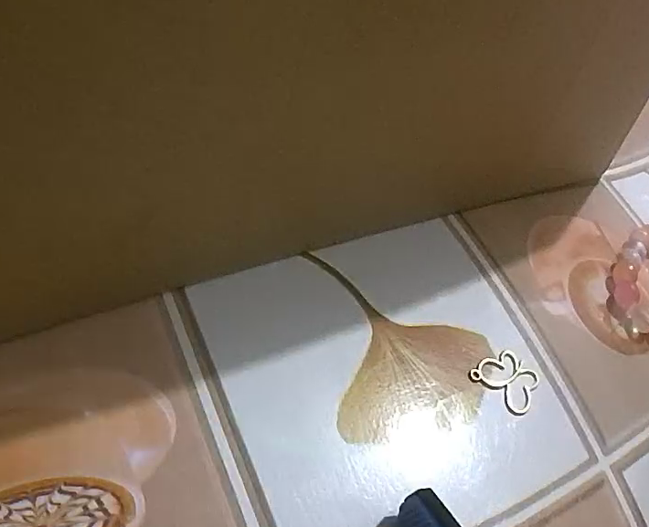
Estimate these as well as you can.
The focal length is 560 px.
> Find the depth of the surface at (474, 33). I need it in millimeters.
Approximately 120mm.
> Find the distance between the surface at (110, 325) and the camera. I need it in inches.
Approximately 5.2in.
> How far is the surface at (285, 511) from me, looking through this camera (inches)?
Approximately 4.4in.
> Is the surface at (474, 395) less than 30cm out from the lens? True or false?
True.
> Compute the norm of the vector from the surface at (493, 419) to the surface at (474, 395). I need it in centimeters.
Approximately 0.8cm.
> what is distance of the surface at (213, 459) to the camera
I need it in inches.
Approximately 4.5in.
